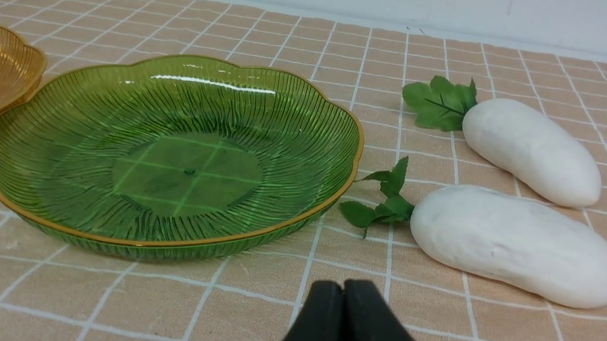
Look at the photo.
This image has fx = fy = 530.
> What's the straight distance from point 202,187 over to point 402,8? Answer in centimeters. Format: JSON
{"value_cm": 45.1}
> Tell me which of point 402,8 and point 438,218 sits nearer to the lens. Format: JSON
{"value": "point 438,218"}
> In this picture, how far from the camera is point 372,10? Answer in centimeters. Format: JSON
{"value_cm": 72.8}
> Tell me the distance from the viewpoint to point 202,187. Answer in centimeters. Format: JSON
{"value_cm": 39.3}
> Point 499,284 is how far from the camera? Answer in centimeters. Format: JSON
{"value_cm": 33.5}
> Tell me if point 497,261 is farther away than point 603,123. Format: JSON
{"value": false}
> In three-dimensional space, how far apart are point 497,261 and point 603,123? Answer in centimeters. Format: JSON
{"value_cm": 31.6}
